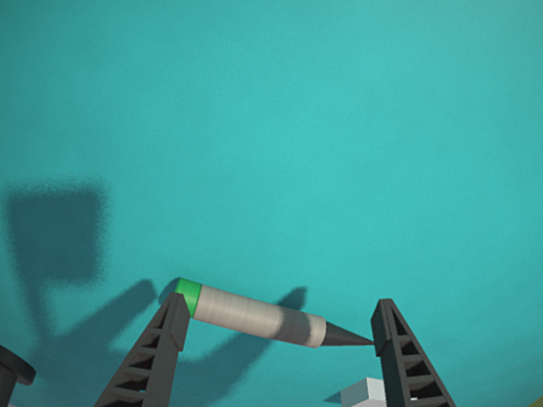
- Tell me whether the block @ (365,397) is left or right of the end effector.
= right
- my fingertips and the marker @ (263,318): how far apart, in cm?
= 4.5
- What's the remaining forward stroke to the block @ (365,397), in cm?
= 1.7
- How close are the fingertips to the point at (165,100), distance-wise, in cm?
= 8.3
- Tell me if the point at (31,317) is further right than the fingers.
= No.
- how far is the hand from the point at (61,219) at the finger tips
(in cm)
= 11.5
